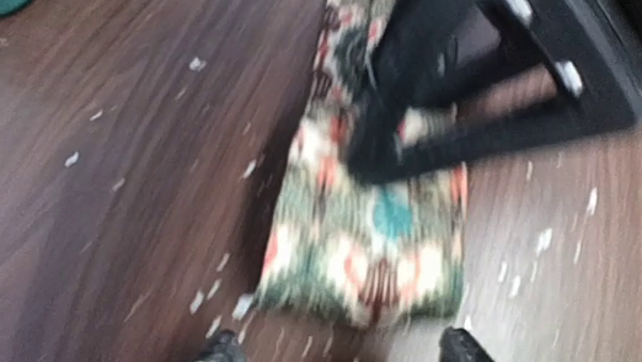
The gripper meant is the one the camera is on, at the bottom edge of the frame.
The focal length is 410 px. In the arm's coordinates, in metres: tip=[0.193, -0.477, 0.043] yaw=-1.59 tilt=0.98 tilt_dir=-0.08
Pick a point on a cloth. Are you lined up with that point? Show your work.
Cloth: pixel (358, 255)
Going straight down, the gripper lands at: (335, 351)
Gap right in the image ≈ 0.005 m
Gap up in the image ≈ 0.025 m
Image right, in the arm's axes = (cos(yaw), sin(yaw)) = (cos(-1.59), sin(-1.59)) = (-0.019, -1.000)
Image up, in the arm's axes = (-sin(yaw), cos(yaw)) = (1.000, -0.019)
Move = gap right * image right + gap up * image up = 0.005 * (-0.019, -1.000) + 0.025 * (1.000, -0.019) = (0.025, -0.005) m
Goal = tip + move = (0.193, -0.477) + (0.025, -0.005) = (0.218, -0.482) m
Distance to move = sqrt(0.025^2 + (-0.005)^2) = 0.025 m
Lined up (within 0.02 m)? 0.025 >= 0.02, so no
